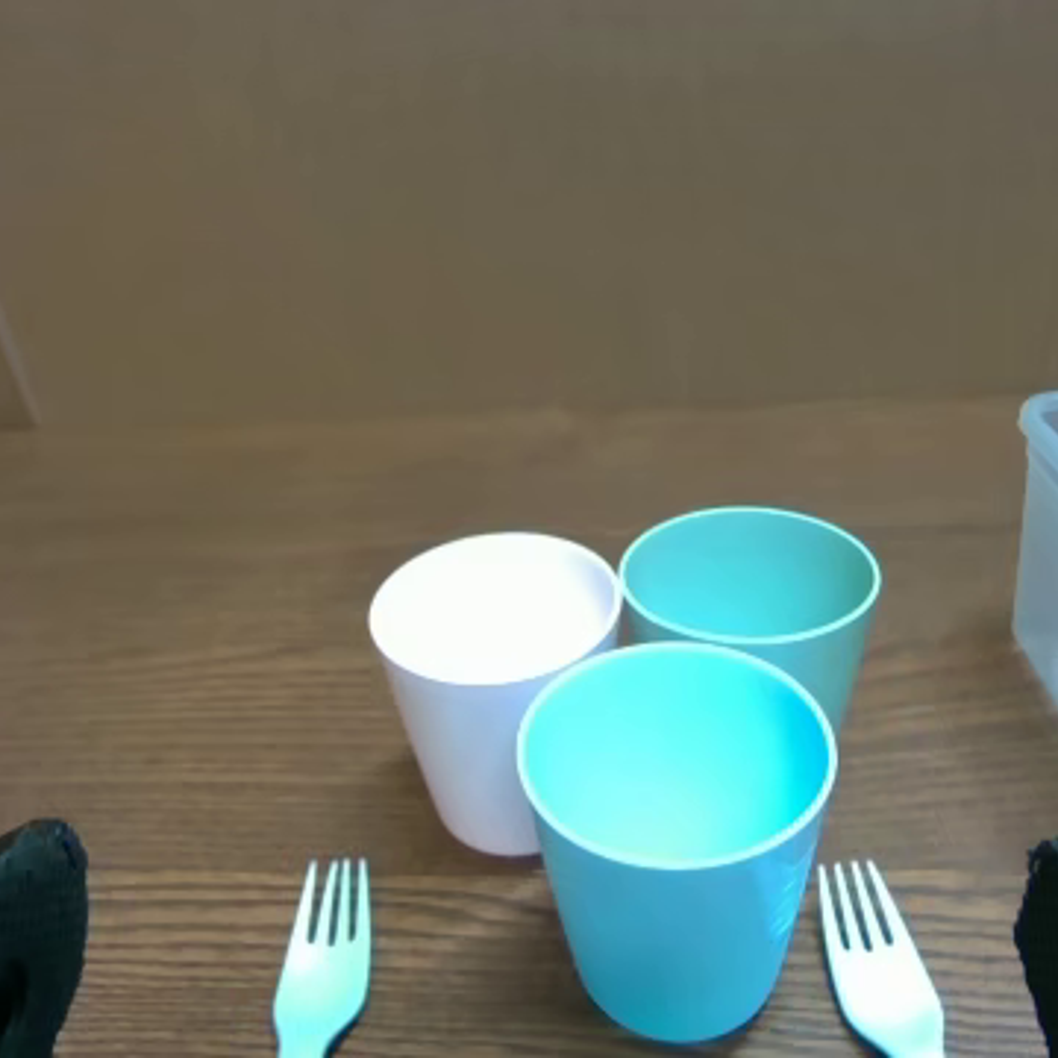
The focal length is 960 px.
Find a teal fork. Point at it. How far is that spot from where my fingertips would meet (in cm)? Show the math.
Where the fingertips would meet: pixel (552, 870), depth: about 9.5 cm
Teal fork: pixel (327, 959), depth: about 27.4 cm
Forward = object depth - fingertip depth = 27.4 - 9.5 = 17.9 cm
Right of the fingertips: about -6.7 cm
Down from the fingertips: about 8.9 cm
Straight-line distance = sqrt(forward^2 + right^2 + down^2) = sqrt(17.9^2 + (-6.7)^2 + 8.9^2) = 21.1 cm
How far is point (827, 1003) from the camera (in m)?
0.256
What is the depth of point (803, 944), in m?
0.271
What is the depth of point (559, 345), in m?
0.601
